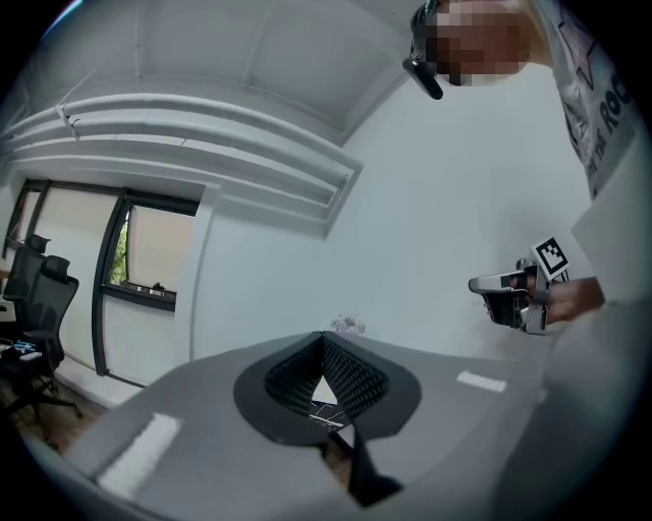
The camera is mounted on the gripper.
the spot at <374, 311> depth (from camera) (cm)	76.6
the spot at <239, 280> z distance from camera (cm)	95.4
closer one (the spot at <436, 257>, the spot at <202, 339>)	spot at <436, 257>
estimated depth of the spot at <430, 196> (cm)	58.5
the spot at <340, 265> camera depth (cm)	111.0
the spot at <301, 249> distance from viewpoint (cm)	122.6
